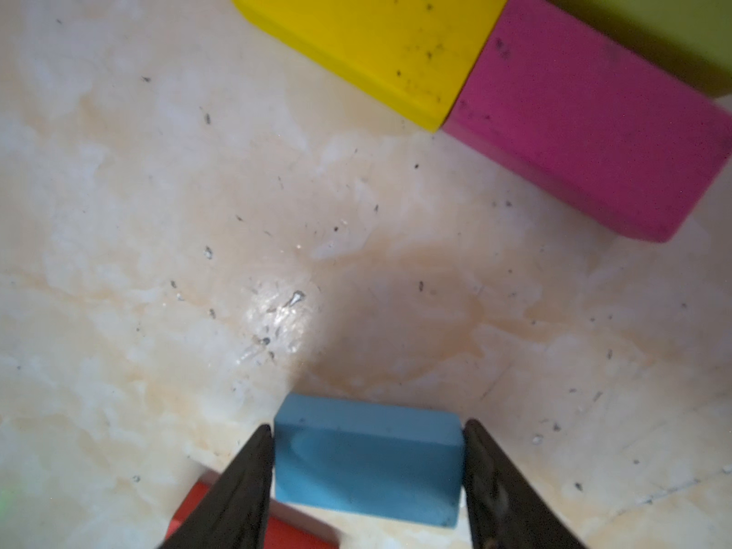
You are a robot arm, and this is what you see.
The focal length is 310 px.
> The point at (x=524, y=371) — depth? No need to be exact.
About 10 centimetres
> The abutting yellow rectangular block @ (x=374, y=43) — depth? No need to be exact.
About 7 centimetres
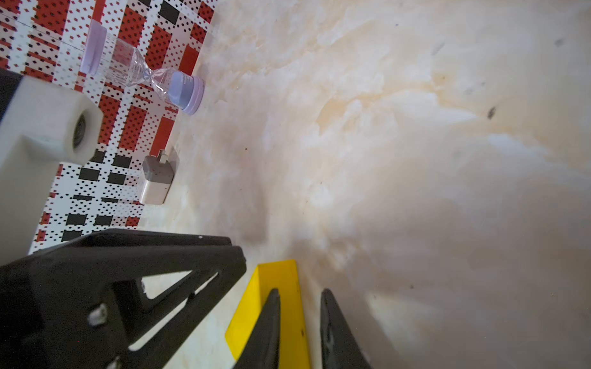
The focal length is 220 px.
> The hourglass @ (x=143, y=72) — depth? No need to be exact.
About 22 centimetres
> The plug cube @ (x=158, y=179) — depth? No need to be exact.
About 25 centimetres
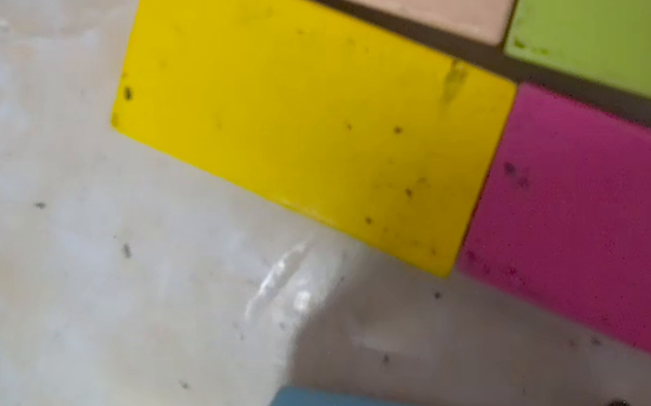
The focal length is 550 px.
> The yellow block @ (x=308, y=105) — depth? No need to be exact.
About 9 centimetres
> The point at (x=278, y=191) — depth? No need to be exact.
About 9 centimetres
